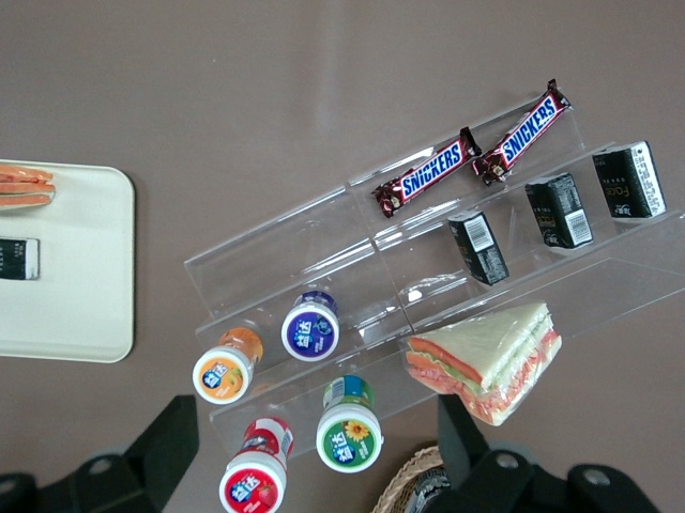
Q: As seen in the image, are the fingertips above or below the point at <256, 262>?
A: below
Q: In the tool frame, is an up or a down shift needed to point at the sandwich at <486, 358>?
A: down
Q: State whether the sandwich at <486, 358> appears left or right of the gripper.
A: right
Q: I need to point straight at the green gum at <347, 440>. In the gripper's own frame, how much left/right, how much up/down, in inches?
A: right: 0.3 inches / down: 4.9 inches
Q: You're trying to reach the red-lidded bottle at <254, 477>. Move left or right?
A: left
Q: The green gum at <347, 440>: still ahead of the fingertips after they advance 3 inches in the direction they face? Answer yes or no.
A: yes
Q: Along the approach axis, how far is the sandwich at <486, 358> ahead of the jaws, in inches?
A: 6.6 inches
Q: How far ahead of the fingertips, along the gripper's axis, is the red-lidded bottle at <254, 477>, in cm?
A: 17.2 centimeters
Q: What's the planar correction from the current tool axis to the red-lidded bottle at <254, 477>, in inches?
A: left: 2.8 inches / down: 6.2 inches
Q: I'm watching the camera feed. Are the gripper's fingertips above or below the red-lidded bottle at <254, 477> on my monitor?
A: above
